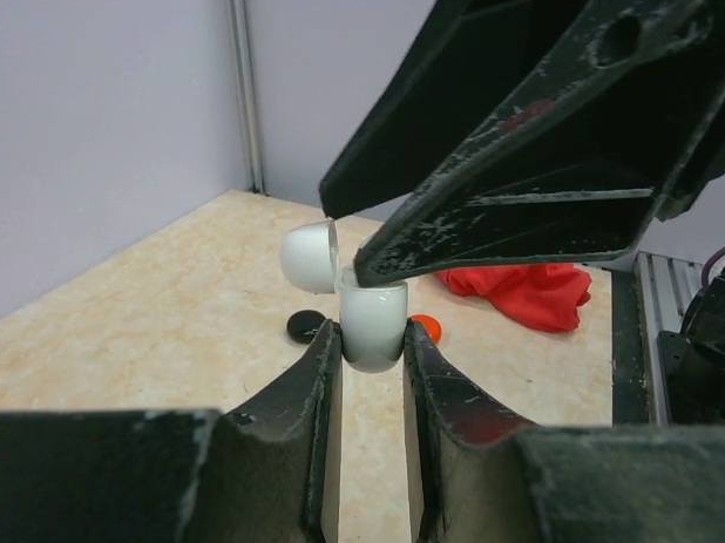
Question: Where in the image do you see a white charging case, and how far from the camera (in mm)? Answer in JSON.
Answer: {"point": [373, 324], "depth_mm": 129}

